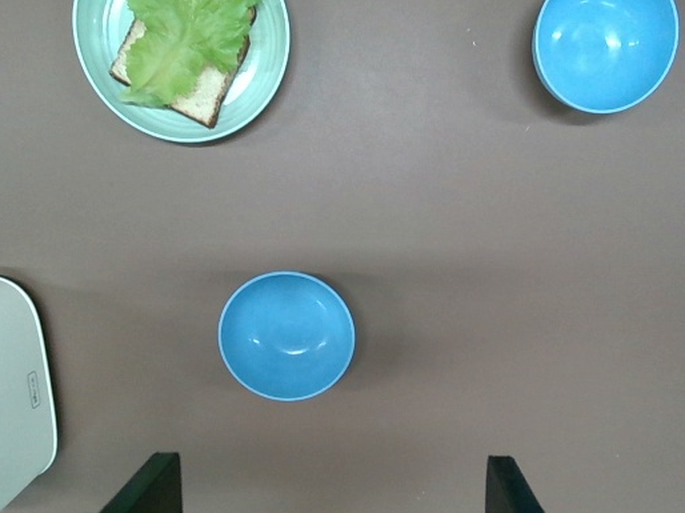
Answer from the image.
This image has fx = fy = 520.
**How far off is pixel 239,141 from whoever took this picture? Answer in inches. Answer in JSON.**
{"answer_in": 20.7}

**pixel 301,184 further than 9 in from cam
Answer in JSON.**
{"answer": true}

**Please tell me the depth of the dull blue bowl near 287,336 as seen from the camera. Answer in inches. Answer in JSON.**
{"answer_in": 22.0}

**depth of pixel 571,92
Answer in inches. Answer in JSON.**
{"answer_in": 19.5}

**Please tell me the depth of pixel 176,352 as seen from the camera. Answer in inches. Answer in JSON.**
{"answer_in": 22.4}

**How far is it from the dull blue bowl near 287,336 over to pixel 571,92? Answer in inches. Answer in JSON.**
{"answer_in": 15.0}

